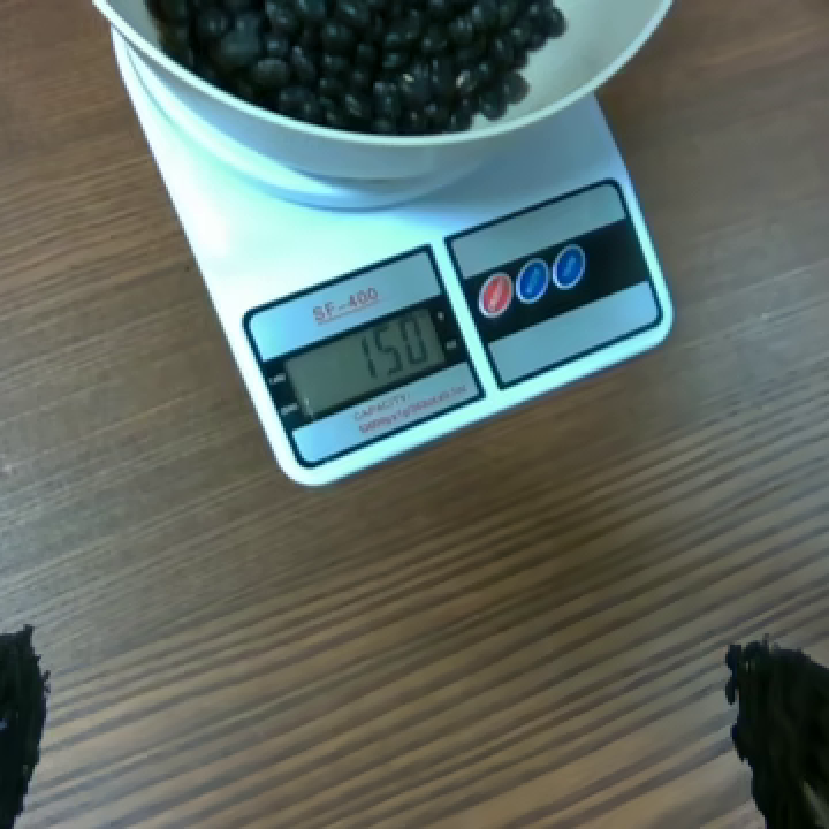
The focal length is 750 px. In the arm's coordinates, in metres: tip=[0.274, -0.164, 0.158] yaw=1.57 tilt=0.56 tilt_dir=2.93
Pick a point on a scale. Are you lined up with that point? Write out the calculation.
Scale: pixel (210, 231)
Going straight down, the gripper lands at: (340, 556)
Offset right in the picture ≈ -0.045 m
Offset up in the picture ≈ 0.107 m
Picture right, in the arm's axes = (cos(yaw), sin(yaw)) = (cos(1.57), sin(1.57)) = (0.001, 1.000)
Picture up, in the arm's axes = (-sin(yaw), cos(yaw)) = (-1.000, 0.001)
Move = offset right · picture right + offset up · picture up = -0.045 · (0.001, 1.000) + 0.107 · (-1.000, 0.001) = (-0.107, -0.045) m
New position = tip + move = (0.274, -0.164) + (-0.107, -0.045) = (0.167, -0.209) m
Length of the move = √((-0.107)² + (-0.045)²) = 0.116 m
Lined up (within 0.02 m)? 0.116 ≥ 0.02, so no
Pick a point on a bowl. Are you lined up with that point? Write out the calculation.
Bowl: pixel (358, 157)
Going straight down, the gripper lands at: (340, 556)
Offset right in the picture ≈ -0.002 m
Offset up in the picture ≈ 0.104 m
Picture right, in the arm's axes = (cos(yaw), sin(yaw)) = (cos(1.57), sin(1.57)) = (0.001, 1.000)
Picture up, in the arm's axes = (-sin(yaw), cos(yaw)) = (-1.000, 0.001)
Move = offset right · picture right + offset up · picture up = -0.002 · (0.001, 1.000) + 0.104 · (-1.000, 0.001) = (-0.104, -0.002) m
New position = tip + move = (0.274, -0.164) + (-0.104, -0.002) = (0.170, -0.166) m
Length of the move = √((-0.104)² + (-0.002)²) = 0.104 m
Lined up (within 0.02 m)? 0.104 ≥ 0.02, so no
